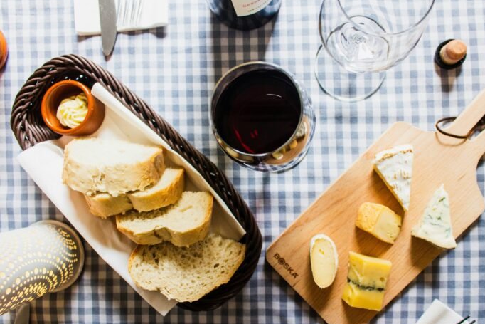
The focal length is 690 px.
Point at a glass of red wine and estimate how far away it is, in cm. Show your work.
Location: (262, 117)
Endpoints: (230, 69), (294, 166)
Size in pixels = sqrt((294 - 230)^2 + (166 - 69)^2) = 116 px
True size: about 11.1 cm
Depth = focal length * true size / size in pixels = 690 * 11.1 / 116 = 66.0 cm
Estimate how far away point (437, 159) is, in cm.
74.3
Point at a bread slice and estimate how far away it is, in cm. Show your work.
Location: (185, 267)
Endpoints: (130, 274), (242, 260)
Size in pixels = sqrt((242 - 130)^2 + (274 - 260)^2) = 113 px
True size: about 11.6 cm
Depth = focal length * true size / size in pixels = 690 * 11.6 / 113 = 70.8 cm
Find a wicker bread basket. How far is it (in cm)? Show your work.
Location: (213, 176)
Endpoints: (38, 69), (258, 257)
Size in pixels = sqrt((258 - 38)^2 + (257 - 69)^2) = 289 px
True size: about 29.9 cm
Depth = focal length * true size / size in pixels = 690 * 29.9 / 289 = 71.4 cm
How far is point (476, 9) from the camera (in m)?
0.745
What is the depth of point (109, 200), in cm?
66.3
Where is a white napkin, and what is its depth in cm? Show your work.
Location: (104, 228)
Endpoints: (47, 141), (237, 239)
Size in pixels = sqrt((237 - 47)^2 + (239 - 141)^2) = 214 px
True size: about 22.1 cm
Depth = focal length * true size / size in pixels = 690 * 22.1 / 214 = 71.3 cm
